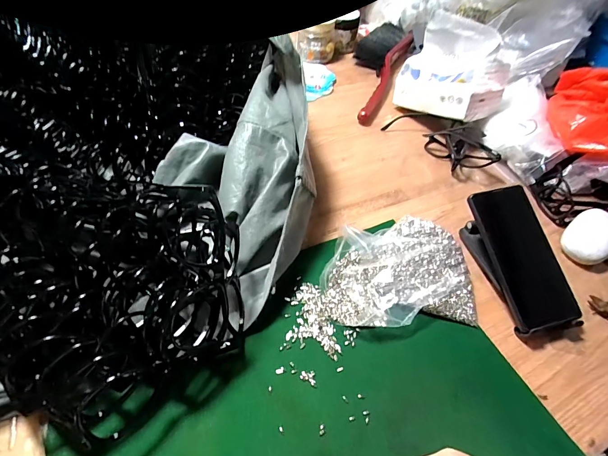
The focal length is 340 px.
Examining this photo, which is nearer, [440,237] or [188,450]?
[188,450]

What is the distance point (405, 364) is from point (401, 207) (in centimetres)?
22.7

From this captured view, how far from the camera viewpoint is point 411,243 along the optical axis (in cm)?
40.6

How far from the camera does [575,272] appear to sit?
44.8 cm

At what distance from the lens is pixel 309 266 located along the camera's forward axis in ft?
1.358

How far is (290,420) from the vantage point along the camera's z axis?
0.307 meters

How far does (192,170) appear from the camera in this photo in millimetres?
395

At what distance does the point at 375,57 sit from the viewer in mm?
736

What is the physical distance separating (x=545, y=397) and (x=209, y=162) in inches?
17.12

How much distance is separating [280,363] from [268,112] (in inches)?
11.73

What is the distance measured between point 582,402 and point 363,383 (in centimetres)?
22.2

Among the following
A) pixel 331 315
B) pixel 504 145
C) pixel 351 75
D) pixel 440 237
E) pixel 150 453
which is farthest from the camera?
pixel 351 75

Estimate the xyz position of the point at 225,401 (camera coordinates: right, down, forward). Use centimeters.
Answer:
(-7.3, 16.2, 31.4)

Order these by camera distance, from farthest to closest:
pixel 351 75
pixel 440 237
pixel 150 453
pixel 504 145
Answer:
pixel 351 75
pixel 504 145
pixel 440 237
pixel 150 453

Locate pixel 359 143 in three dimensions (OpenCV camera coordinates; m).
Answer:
(0.095, -0.147, 0.580)

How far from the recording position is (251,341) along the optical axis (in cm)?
34.9

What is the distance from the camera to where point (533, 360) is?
0.361m

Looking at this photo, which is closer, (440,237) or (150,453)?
(150,453)

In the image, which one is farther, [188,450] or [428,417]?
[428,417]

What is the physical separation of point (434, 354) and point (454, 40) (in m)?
0.488

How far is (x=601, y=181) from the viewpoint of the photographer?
51.8 cm

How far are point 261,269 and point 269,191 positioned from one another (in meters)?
0.091

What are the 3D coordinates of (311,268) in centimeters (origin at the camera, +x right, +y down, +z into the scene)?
(0.9, 5.0, 41.2)
